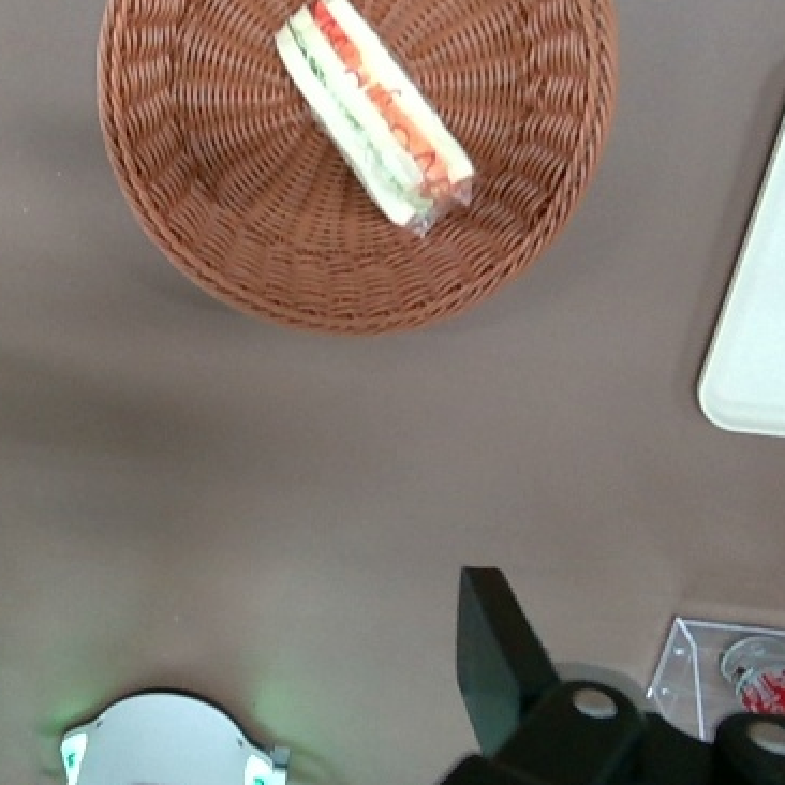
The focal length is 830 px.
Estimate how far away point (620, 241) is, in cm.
54.9
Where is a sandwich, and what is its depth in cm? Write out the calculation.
Location: (374, 112)
Edge pixels: (333, 140), (413, 81)
Size in pixels = √((413 - 333)² + (140 - 81)²) = 99 px
Physical size ≈ 5.1 cm
Depth = focal length · physical size / size in pixels = 830 · 5.1 / 99 = 42.8 cm
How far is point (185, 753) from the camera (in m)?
0.658
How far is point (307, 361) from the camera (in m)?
0.592
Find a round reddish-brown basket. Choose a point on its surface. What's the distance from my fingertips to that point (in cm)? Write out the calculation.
Where the fingertips would meet: at (220, 580), depth ≈ 16.3 cm
Round reddish-brown basket: at (191, 112), depth ≈ 52.1 cm
Forward = object depth - fingertip depth = 52.1 - 16.3 = 35.8 cm
Right of the fingertips ≈ -4.5 cm
Down from the fingertips ≈ -17.8 cm
Straight-line distance = √(forward² + right² + down²) = √(35.8² + (-4.5)² + (-17.8)²) = 40.2 cm
